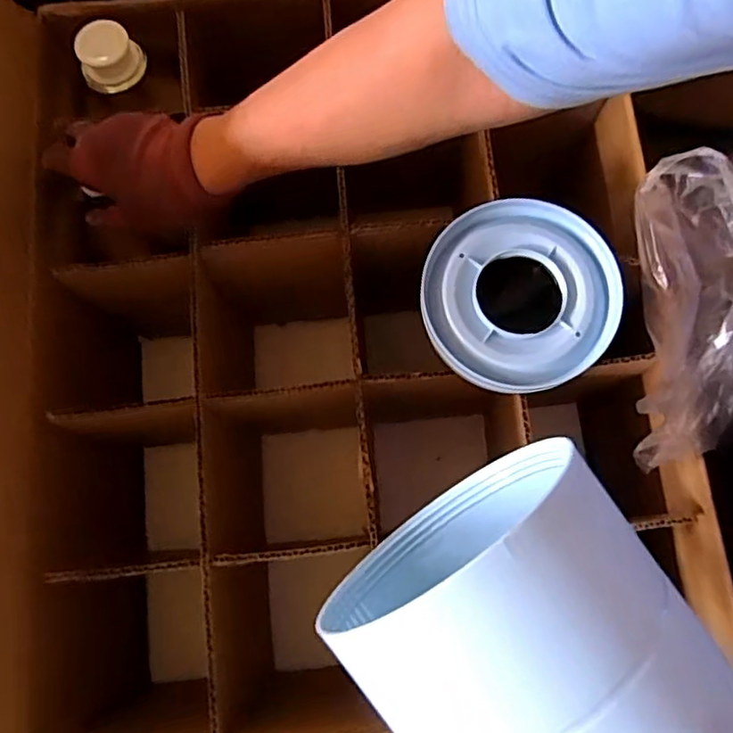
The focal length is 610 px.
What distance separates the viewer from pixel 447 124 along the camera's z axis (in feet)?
1.101

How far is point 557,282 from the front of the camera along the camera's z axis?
1.382 feet

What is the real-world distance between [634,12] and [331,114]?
0.165m

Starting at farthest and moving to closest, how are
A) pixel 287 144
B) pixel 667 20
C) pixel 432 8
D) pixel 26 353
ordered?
pixel 26 353
pixel 287 144
pixel 432 8
pixel 667 20

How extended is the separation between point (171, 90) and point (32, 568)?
0.423 meters

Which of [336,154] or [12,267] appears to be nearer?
[336,154]

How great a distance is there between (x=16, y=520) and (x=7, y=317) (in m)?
0.170

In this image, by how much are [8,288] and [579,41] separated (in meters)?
0.472

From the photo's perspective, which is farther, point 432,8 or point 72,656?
point 72,656

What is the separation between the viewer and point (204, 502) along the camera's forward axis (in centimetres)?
42.0

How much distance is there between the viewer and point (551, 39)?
0.846 ft

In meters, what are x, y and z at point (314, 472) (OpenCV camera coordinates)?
(-0.057, 0.116, 0.669)

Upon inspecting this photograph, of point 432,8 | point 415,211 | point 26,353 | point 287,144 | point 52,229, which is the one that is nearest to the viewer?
point 432,8

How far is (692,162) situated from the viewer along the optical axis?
39.4 centimetres

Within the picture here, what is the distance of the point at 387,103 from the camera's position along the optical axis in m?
0.328

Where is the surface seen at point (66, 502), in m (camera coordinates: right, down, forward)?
(-0.269, 0.122, 0.545)

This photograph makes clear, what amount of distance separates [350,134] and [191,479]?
1.513 ft

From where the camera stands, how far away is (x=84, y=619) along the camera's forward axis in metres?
0.506

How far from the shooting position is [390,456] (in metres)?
0.608

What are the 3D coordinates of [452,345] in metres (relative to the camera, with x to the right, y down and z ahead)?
(0.058, -0.014, 0.411)

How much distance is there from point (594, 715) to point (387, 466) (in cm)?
40.7

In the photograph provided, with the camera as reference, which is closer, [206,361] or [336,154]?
[336,154]

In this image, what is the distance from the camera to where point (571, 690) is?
0.204 metres
